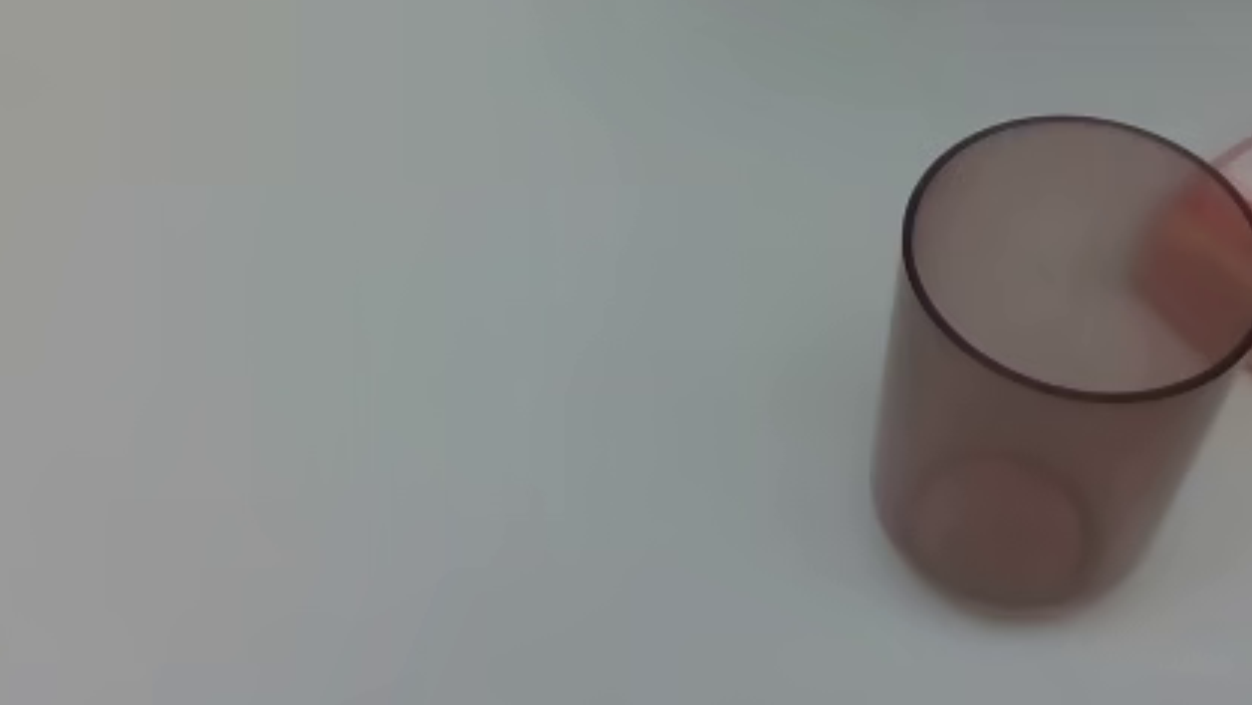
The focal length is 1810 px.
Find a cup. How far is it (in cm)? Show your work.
Position in the image: (1068, 359)
Endpoints: (919, 574), (1158, 136)
Size in the image = sqrt((1158 - 919)^2 + (574 - 136)^2) = 499 px
Physical size ≈ 10.7 cm
Distance = focal length * physical size / size in the image = 1810 * 10.7 / 499 = 38.8 cm
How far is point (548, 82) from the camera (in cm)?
49.2
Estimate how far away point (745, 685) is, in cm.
38.2
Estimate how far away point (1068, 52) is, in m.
0.50
